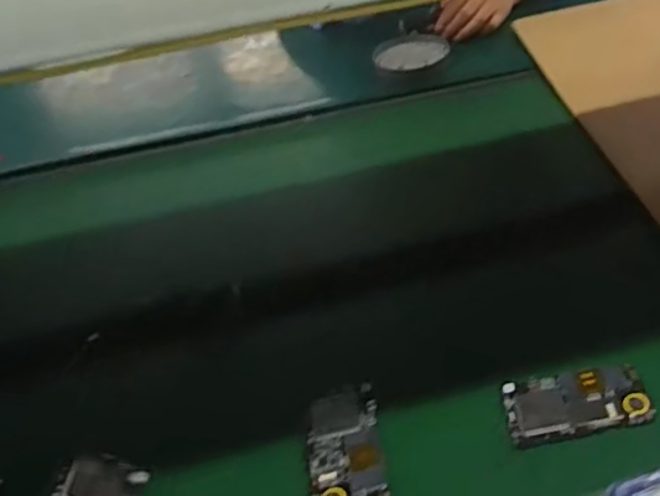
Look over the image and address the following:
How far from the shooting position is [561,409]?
0.566 metres

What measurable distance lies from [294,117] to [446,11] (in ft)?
0.963

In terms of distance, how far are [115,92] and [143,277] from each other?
0.474 metres

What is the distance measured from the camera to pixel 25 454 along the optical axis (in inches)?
25.96

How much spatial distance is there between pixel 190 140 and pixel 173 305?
30.3cm

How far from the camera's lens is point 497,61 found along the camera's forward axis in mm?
1008

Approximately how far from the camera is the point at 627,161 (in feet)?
2.651

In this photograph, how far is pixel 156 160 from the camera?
0.982 metres

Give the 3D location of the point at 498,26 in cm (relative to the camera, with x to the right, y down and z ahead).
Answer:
(26.9, -34.8, 108.2)

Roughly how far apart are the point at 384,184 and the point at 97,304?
1.180 feet

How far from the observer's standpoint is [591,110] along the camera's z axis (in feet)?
2.878

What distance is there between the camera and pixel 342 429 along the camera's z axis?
0.610 meters

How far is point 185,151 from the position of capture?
3.218ft

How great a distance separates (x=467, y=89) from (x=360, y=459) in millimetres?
590

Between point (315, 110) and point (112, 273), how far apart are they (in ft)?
1.223

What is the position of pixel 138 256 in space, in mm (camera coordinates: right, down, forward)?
(-200, 11, 814)

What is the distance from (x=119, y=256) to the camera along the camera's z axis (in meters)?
0.817

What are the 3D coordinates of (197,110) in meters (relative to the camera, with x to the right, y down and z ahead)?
(-0.180, -0.195, 1.076)
